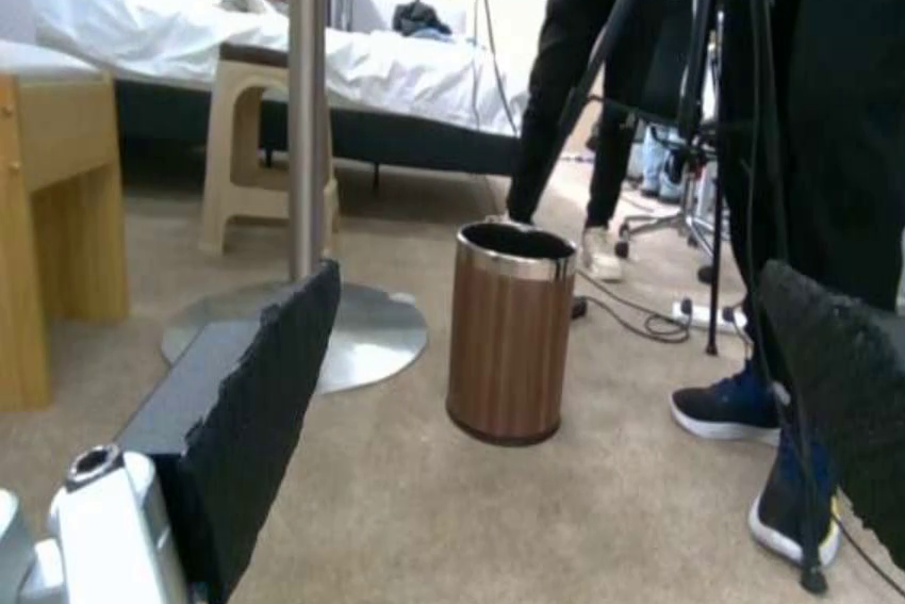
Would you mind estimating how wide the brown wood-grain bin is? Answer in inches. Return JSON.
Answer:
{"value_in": 8.7}
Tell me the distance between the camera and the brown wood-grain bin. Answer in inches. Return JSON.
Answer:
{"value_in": 36.3}
